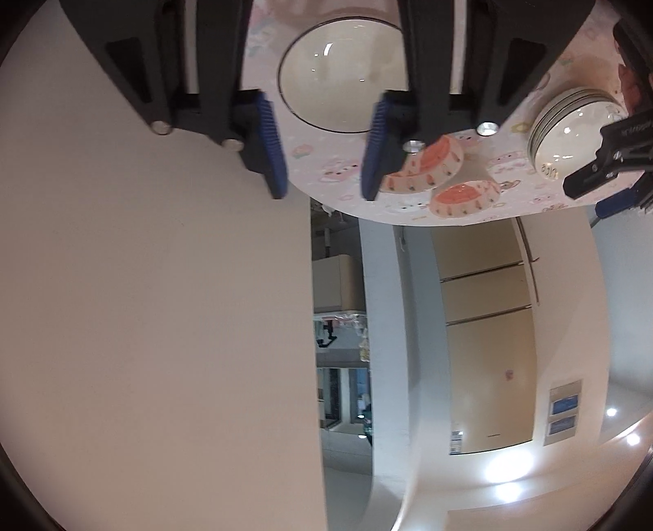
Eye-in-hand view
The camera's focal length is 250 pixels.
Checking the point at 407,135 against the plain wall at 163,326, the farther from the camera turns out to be the plain wall at 163,326.
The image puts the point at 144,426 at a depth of 0.193 m.
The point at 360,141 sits 0.303 m from the camera.
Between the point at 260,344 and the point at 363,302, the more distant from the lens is the point at 363,302.
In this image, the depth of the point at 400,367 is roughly 1.371 m.
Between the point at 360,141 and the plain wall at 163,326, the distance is 0.355 m.
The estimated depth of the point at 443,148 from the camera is 0.268 m.
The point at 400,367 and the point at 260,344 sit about 1.213 m from each other.
